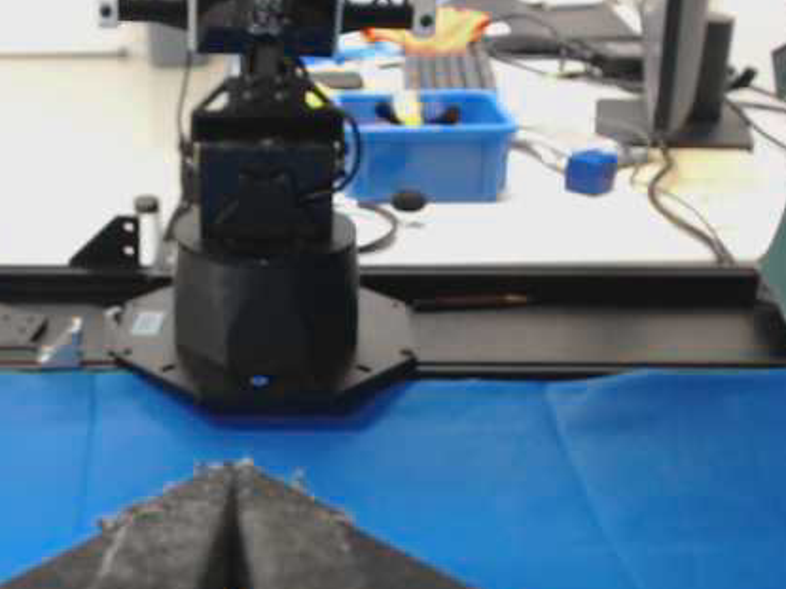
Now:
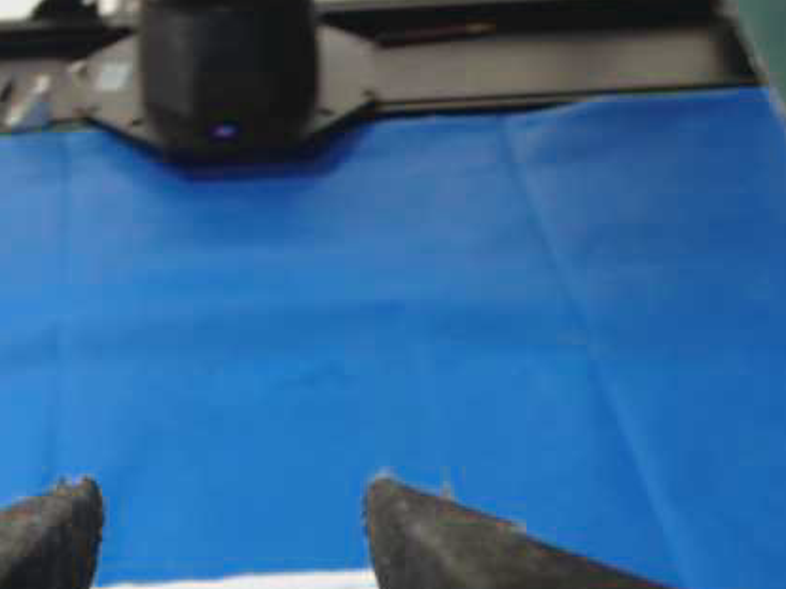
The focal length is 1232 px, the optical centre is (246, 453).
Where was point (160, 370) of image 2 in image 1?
out of view
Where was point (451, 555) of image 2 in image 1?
on the gripper
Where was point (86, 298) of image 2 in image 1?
hidden
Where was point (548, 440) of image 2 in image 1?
out of view
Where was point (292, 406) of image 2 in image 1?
out of view
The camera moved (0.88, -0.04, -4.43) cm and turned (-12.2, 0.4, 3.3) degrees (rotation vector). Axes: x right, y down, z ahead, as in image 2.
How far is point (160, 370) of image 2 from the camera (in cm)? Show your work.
Same point in image 1: out of view, so can't triangulate
Depth by eye ≈ 63.9 cm
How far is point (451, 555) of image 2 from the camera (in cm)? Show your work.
Same point in image 1: it moves with the camera, so can't triangulate
Depth by eye ≈ 12.1 cm
